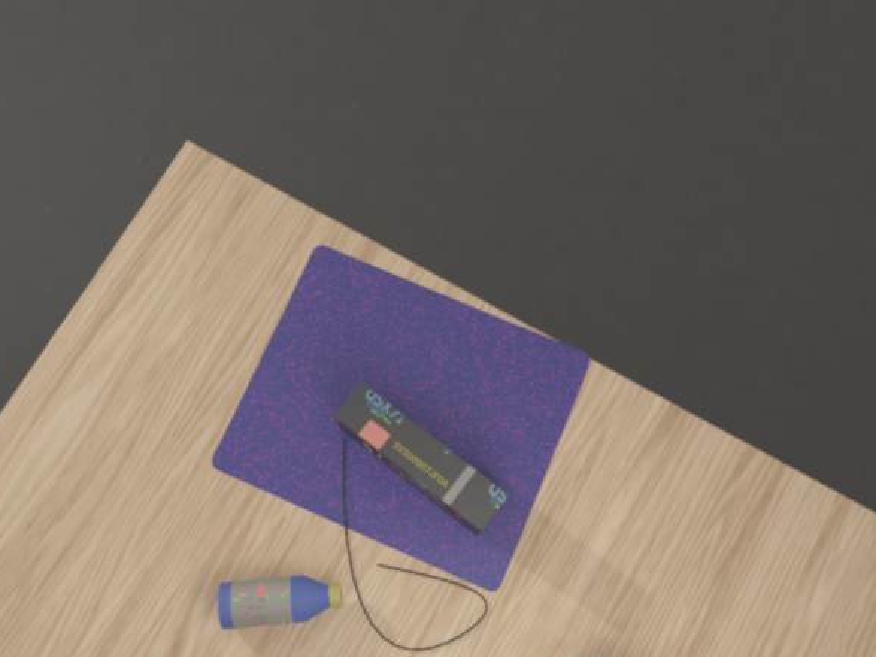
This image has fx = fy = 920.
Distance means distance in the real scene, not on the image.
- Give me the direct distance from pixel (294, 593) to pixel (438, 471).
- 8.8 inches
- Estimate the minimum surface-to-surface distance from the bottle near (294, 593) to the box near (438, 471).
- 5.8 inches
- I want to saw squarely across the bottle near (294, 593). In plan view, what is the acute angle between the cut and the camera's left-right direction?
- 80 deg
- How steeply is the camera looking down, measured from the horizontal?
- 74 deg
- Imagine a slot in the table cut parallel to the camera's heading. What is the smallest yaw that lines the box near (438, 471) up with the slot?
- 57 deg
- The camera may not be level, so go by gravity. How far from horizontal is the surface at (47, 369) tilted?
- 0 deg
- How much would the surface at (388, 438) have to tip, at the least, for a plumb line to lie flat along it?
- 90 deg
